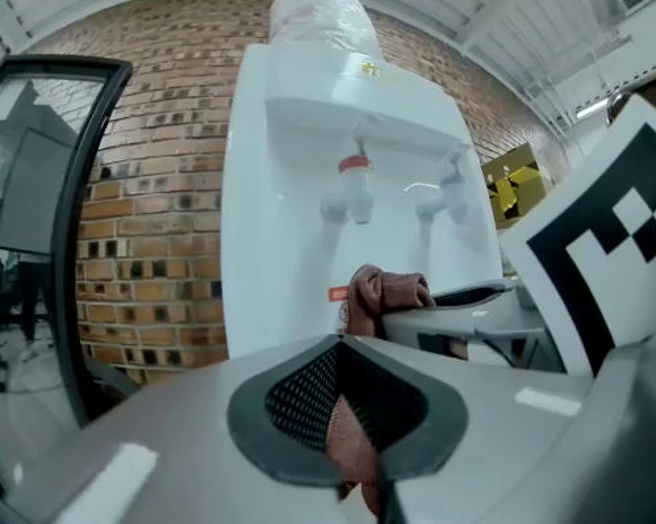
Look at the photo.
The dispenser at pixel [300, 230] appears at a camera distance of 16.2 centimetres.
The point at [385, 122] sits 16.7 centimetres from the camera.
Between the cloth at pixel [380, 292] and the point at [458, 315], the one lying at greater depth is the cloth at pixel [380, 292].
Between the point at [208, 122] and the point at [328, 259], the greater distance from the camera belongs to the point at [208, 122].
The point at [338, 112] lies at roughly 15.1 centimetres from the camera.
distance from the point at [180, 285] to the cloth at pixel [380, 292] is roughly 53.1 centimetres
